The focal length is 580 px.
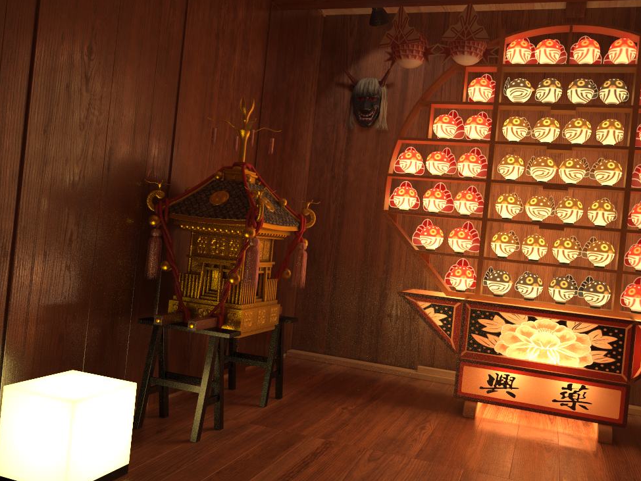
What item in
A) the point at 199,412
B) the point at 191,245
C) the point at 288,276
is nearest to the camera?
the point at 199,412

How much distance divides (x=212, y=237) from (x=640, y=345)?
2169 millimetres

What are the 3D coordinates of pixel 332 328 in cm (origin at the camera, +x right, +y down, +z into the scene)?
(9, 64, 424)

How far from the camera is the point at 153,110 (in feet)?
8.84

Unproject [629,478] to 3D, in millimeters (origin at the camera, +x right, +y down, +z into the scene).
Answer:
(1298, 1003, 2357)

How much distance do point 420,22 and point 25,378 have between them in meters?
3.28

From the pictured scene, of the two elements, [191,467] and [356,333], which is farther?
[356,333]

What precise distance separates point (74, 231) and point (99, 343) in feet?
1.66

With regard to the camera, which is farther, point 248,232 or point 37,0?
point 248,232

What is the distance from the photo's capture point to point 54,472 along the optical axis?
1831 millimetres

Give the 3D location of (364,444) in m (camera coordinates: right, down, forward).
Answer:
(0.19, 0.89, 2.54)

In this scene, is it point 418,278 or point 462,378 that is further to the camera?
point 418,278

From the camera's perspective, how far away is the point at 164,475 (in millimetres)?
2082

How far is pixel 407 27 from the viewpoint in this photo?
10.3ft

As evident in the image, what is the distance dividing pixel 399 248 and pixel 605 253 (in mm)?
1441

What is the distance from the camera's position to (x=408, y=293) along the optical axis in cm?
327

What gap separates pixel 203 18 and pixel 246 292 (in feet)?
4.76

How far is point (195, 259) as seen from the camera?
2.72m

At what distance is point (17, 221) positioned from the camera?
2.09m

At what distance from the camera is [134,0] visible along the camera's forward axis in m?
2.52

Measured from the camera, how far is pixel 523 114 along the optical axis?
378cm

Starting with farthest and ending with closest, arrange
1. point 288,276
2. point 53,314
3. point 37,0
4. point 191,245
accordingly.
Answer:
1. point 288,276
2. point 191,245
3. point 53,314
4. point 37,0

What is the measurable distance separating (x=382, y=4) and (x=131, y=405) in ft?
8.47
